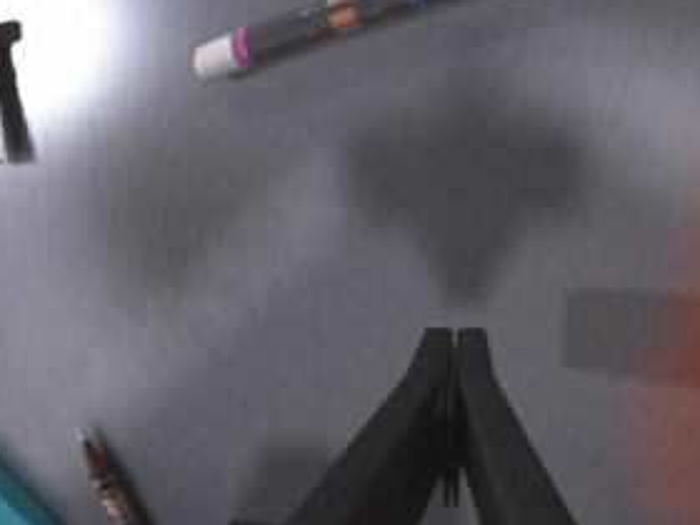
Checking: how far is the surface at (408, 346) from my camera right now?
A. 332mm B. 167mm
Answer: B.
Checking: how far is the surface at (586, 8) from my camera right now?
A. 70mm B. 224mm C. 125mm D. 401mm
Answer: C.
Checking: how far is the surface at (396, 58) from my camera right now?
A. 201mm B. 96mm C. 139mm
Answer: C.
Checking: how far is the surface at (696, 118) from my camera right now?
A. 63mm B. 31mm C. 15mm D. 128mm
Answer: D.
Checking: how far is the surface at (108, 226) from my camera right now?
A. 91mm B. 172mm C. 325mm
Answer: B.
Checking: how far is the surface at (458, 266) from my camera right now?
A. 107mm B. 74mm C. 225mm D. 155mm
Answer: D.
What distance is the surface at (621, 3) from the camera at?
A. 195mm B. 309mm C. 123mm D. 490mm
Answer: C.
